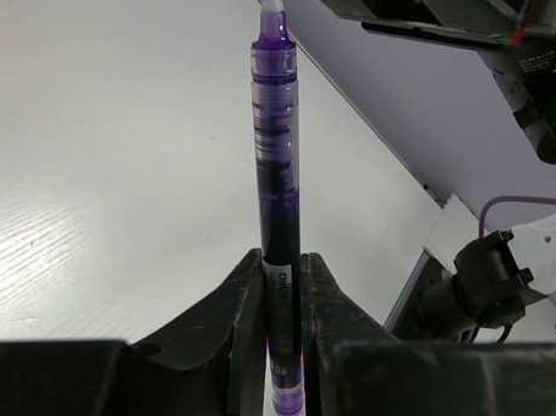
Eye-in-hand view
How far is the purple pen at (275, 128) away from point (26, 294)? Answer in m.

~0.292 metres

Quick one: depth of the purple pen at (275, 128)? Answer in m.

~0.102 metres

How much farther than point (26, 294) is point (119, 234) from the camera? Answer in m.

~0.066 metres

